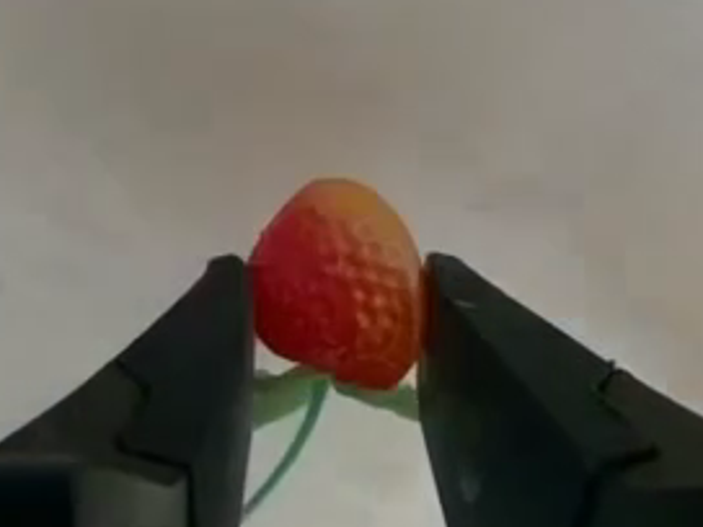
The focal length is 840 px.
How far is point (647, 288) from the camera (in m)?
0.149
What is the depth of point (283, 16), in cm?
12.7
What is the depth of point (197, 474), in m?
0.063
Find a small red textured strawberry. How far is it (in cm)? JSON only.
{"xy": [337, 280], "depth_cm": 9.4}
